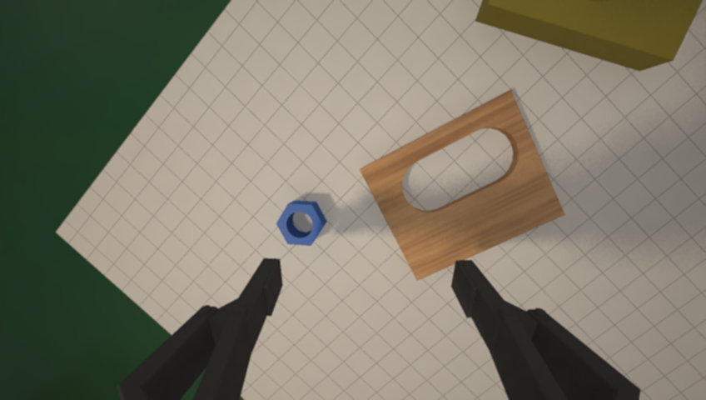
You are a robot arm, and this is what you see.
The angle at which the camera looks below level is 80°.
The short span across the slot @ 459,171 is 0.041 meters.
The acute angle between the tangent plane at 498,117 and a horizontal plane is 0°.
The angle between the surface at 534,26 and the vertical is 0°.
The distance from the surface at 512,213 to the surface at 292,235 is 0.167 meters.
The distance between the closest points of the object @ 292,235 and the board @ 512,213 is 0.043 meters.
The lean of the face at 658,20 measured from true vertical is 90°.
